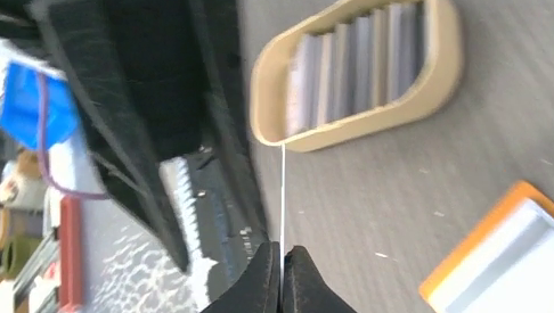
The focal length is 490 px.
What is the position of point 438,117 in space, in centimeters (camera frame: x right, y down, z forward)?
(11.7, -2.8, 35.8)

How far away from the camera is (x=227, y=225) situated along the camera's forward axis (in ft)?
1.726

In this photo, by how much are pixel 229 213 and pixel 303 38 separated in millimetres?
203

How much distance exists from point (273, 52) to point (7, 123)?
0.672 meters

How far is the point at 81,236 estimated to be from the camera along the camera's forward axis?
840 mm

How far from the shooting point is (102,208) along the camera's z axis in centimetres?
79.7

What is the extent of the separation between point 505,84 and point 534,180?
0.067 meters

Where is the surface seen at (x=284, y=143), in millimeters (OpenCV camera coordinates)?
(7, -10, 427)

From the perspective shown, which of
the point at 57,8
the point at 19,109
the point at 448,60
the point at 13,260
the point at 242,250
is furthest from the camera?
the point at 13,260

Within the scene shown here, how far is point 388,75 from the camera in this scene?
36.6 cm

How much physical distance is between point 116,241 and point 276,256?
656mm

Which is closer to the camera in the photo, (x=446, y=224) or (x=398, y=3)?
(x=446, y=224)

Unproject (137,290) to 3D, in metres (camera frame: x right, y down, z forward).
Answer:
(-0.187, 0.181, 0.655)

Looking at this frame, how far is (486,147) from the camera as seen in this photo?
324 millimetres

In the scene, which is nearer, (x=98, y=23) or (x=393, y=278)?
(x=98, y=23)

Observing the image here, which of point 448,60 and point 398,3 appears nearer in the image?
point 448,60

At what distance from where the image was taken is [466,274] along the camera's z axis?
0.994ft

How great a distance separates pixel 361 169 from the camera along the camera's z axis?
403mm

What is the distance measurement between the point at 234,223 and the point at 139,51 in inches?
12.23

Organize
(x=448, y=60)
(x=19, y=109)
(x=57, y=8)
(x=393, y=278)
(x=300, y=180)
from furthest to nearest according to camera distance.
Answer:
(x=19, y=109) → (x=300, y=180) → (x=393, y=278) → (x=448, y=60) → (x=57, y=8)

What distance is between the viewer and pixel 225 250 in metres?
0.520

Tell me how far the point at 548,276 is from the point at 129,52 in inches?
9.83

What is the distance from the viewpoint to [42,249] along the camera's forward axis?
3.061ft
